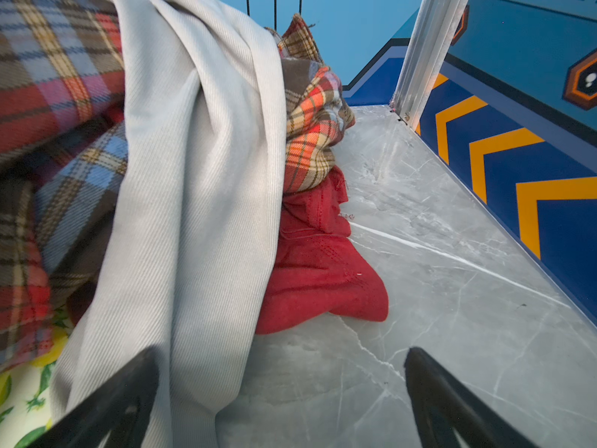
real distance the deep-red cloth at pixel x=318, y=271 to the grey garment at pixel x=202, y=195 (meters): 0.097
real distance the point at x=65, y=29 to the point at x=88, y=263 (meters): 0.086
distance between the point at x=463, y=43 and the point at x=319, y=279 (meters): 0.384
